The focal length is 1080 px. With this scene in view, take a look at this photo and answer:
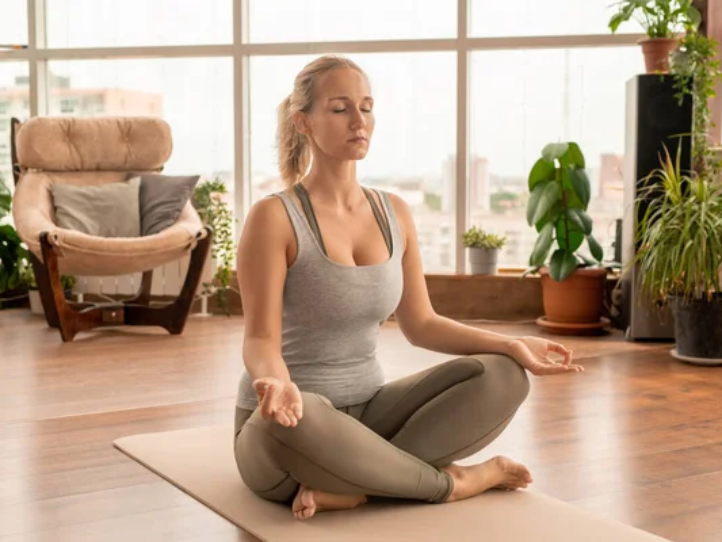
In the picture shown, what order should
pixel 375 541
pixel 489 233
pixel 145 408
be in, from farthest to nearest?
1. pixel 489 233
2. pixel 145 408
3. pixel 375 541

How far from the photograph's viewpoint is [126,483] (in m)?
2.66

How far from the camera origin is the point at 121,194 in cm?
549

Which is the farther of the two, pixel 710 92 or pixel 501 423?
pixel 710 92

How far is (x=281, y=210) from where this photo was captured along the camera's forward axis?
2.37 meters

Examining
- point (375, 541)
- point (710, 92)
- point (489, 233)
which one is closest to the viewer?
point (375, 541)

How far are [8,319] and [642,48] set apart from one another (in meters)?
3.51

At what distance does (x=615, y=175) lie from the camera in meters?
5.77

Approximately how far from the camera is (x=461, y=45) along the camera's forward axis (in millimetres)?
5853

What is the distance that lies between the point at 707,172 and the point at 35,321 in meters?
3.40

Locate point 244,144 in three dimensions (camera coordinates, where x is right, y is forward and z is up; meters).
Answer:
(-0.66, 6.17, 0.72)

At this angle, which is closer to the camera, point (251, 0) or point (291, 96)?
point (291, 96)

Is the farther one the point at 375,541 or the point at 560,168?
the point at 560,168

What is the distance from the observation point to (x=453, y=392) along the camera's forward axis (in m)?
2.30

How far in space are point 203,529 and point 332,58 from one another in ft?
3.43

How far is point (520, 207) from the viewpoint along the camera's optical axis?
5.95 metres

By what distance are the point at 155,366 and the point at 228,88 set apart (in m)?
2.33

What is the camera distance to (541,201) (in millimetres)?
5241

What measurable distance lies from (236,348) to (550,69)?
92.7 inches

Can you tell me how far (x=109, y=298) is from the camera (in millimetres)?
5945

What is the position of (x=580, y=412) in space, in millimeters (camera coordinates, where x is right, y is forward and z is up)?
(709, 3504, -458)

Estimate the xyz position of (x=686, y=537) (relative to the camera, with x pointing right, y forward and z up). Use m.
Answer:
(0.68, 2.26, -0.55)

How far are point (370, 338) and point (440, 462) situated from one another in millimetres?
316
